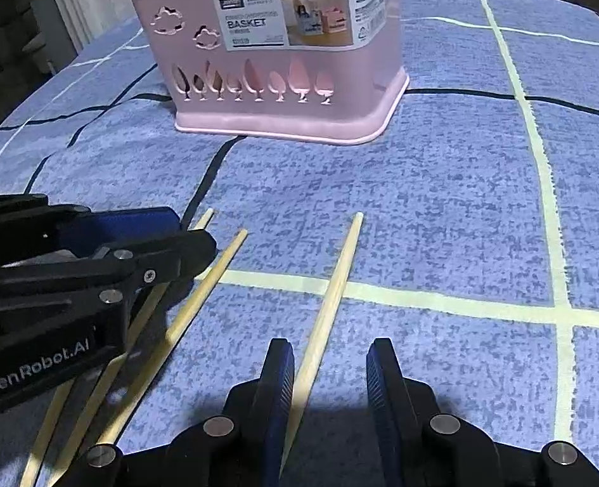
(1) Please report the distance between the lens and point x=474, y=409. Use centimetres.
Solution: About 10.5 centimeters
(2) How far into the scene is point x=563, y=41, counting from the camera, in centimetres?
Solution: About 26.5 centimeters
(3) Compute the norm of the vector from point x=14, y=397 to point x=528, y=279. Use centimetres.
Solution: About 16.6 centimeters
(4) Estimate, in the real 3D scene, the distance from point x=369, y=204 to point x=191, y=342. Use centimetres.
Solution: About 9.4 centimeters
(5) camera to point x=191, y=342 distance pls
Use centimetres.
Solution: About 14.2 centimeters
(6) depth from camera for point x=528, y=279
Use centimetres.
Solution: About 12.9 centimeters
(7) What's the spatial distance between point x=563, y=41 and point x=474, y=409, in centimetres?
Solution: About 34.6 centimeters
